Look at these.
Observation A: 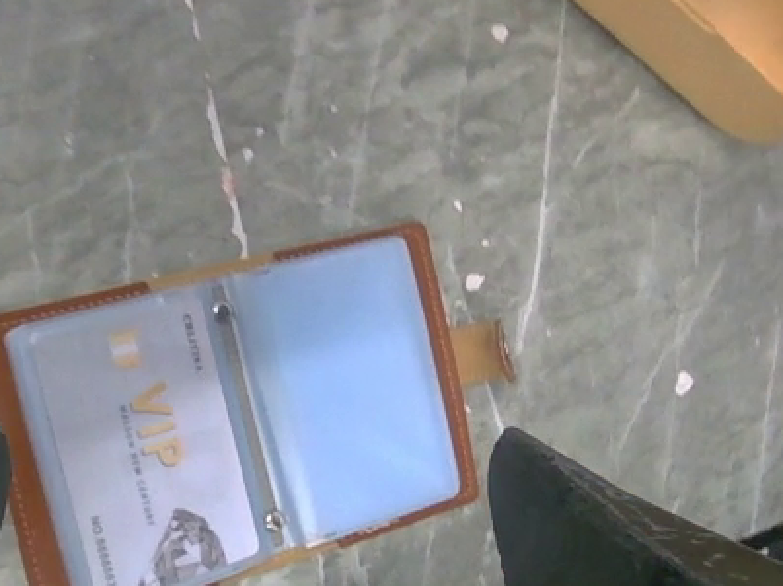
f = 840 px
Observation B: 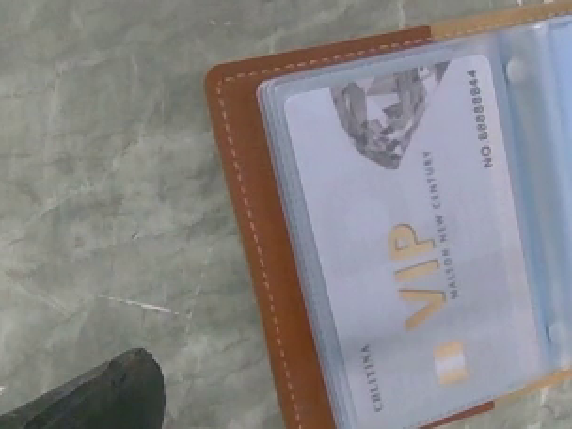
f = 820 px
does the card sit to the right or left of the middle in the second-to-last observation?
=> Left.
